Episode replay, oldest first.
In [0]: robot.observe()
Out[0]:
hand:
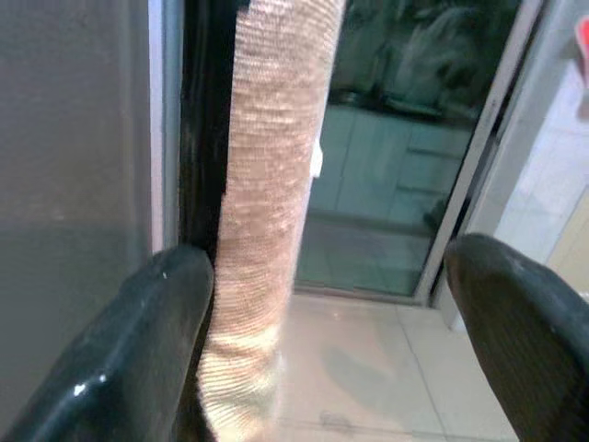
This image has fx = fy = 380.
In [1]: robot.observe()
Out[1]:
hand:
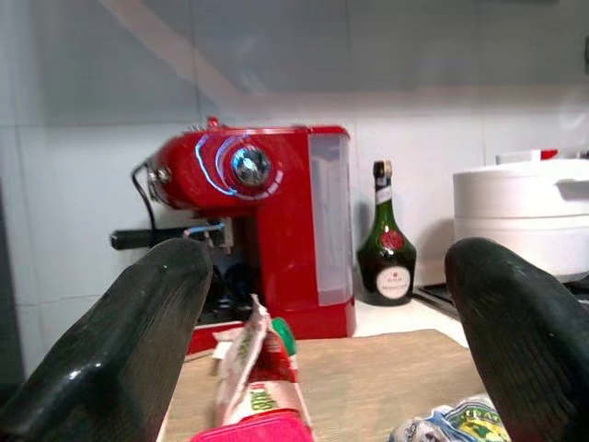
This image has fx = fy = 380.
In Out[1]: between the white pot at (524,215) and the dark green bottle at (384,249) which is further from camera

the dark green bottle

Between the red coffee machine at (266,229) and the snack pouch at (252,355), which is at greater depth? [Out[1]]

the red coffee machine

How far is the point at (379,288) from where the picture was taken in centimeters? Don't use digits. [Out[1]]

fifty-nine centimetres

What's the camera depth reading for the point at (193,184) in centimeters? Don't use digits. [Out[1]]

forty-three centimetres

